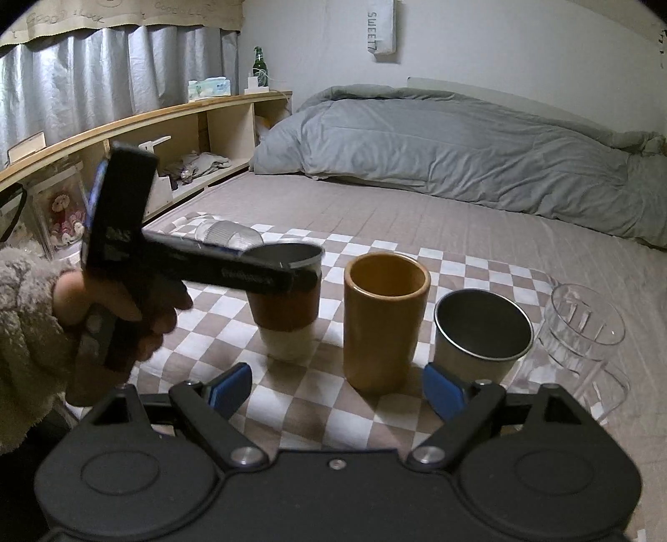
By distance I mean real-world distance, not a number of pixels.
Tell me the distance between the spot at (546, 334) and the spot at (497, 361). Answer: Close to 5.2 centimeters.
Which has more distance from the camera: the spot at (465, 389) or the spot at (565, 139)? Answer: Probably the spot at (565, 139).
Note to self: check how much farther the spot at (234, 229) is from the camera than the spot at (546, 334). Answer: The gap is 23.1 centimeters.
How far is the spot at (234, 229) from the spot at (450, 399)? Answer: The distance is about 40.0 centimeters.
